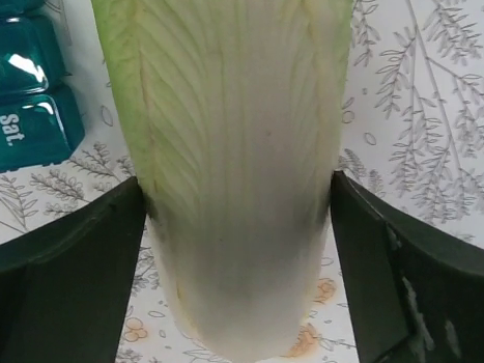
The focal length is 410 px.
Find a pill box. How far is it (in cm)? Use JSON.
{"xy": [36, 129], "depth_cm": 15.6}
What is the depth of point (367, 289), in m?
0.108
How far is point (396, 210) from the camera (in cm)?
10.8
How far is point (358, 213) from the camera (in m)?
0.117
